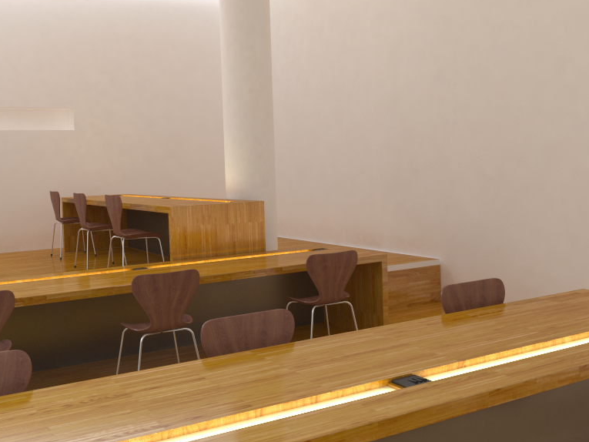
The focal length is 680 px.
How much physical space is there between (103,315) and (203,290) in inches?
28.9

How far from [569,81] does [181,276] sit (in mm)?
3135

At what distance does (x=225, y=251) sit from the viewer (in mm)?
5009

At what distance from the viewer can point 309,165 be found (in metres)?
7.78

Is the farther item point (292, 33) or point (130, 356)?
point (292, 33)

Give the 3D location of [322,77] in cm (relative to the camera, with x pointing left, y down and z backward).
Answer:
(-31, -157, -744)

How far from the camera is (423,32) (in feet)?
20.0

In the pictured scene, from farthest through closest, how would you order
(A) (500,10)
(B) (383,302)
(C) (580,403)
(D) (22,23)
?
(D) (22,23) → (A) (500,10) → (B) (383,302) → (C) (580,403)

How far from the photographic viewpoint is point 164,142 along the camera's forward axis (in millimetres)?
8545

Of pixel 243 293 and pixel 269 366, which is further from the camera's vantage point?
pixel 243 293

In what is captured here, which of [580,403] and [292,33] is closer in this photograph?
[580,403]

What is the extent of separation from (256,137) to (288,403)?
392cm

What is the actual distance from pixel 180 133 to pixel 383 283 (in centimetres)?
464

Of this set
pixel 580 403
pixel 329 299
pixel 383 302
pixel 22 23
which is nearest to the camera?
pixel 580 403

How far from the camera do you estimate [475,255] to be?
580 cm

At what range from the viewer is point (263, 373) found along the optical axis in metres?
2.11

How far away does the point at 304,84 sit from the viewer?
7.76 m

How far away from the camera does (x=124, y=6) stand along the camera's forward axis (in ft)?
26.8

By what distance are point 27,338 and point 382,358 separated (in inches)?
110

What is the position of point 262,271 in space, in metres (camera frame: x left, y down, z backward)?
(0.20, 0.31, -4.28)

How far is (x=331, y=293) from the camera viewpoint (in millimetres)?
4306

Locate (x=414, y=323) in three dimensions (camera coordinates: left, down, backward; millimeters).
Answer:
(-469, 401, -2720)

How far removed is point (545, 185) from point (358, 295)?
1.62 metres
